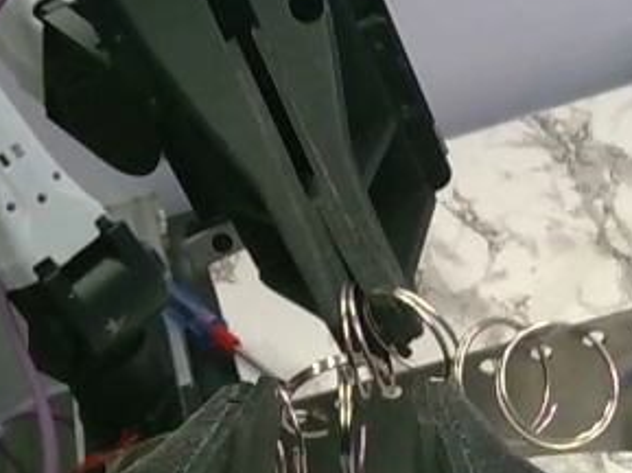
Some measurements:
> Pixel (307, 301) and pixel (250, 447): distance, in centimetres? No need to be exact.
About 8 cm.
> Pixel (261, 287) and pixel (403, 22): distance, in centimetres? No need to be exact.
About 30 cm.
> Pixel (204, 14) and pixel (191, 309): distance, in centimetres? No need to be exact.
About 49 cm.
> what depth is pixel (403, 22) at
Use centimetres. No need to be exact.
About 83 cm.
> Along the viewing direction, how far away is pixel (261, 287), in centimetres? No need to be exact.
About 71 cm.
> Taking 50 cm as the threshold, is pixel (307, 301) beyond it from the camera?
No.
